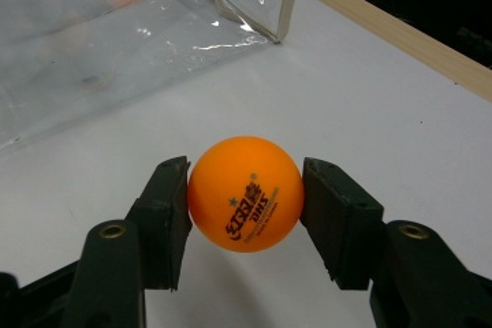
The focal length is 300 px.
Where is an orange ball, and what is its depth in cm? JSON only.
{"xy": [243, 187], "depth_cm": 7.2}
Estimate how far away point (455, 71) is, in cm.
29.1
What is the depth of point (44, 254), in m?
0.138
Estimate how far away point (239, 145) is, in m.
0.083
